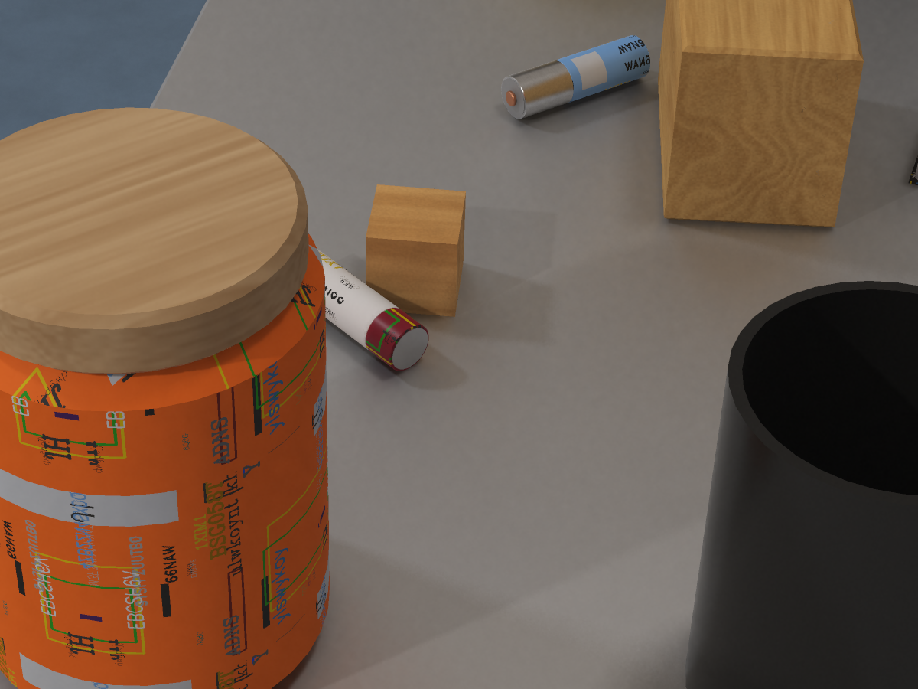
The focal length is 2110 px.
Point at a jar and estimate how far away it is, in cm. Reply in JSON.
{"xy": [158, 406], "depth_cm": 41.5}
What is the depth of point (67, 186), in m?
0.438
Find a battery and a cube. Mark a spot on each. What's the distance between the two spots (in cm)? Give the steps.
Battery: at (372, 318), depth ≈ 57.8 cm
Cube: at (416, 248), depth ≈ 58.6 cm
Offset across the image ≈ 2.3 cm
Depth offset = 58.6 - 57.8 = 0.8 cm
Straight-line distance = √(offset across the image² + depth offset²) = √(2.3² + 0.8²) = 2.4 cm
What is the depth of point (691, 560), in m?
0.528
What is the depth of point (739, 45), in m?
0.602
